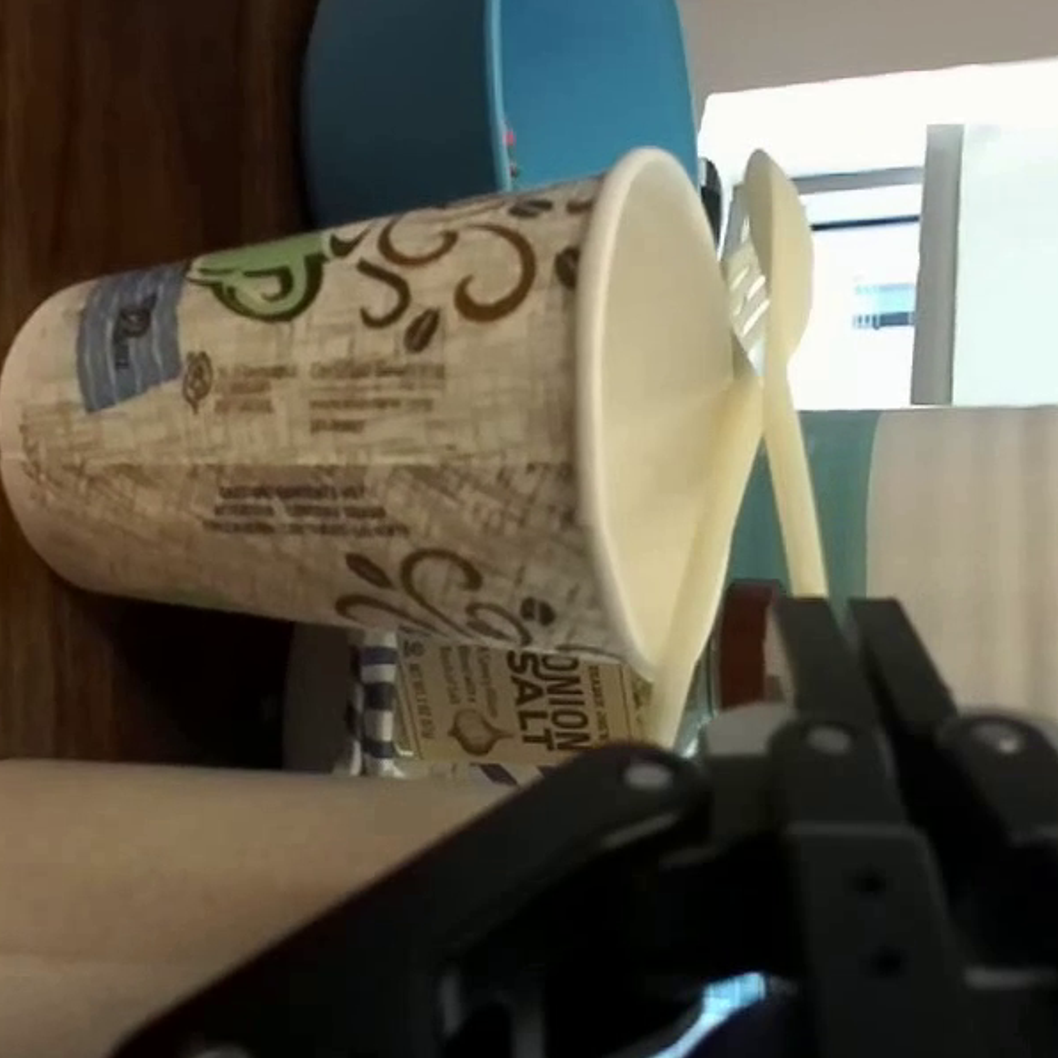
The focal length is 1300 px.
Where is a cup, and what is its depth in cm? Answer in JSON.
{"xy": [361, 425], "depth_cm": 19.9}
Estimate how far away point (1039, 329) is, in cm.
138.7
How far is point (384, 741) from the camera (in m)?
0.278
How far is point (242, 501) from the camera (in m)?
0.212
